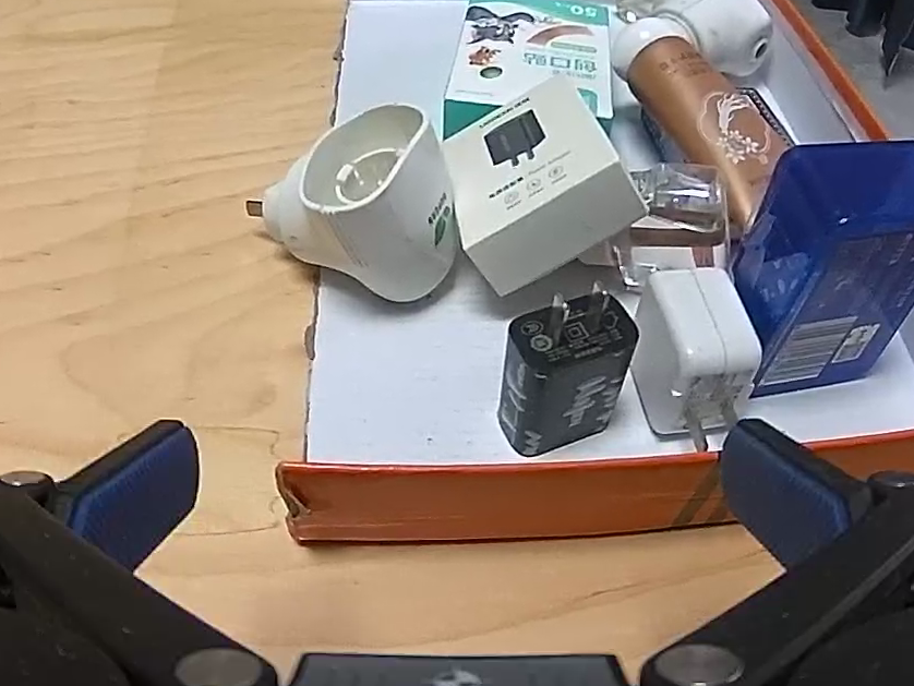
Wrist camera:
- Which is safer from a crop that removes the bottom part of the photo, the brown tube or the white charger at column 696, row 360?
- The brown tube.
- If someone blew on the white charger at column 696, row 360 from the side facing the middle of the photo, which way would it drift in the image, right or left?
- Right.
- If this image were shown on a transparent display and viewed from its back, is the white cup-shaped plug to the left or right of the black charger at column 565, row 371?
- Right.
- If you pan a magnifier upward starting at the photo's bottom edge, which of the brown tube or the white charger at column 696, row 360 does it pass over first?
- The white charger.
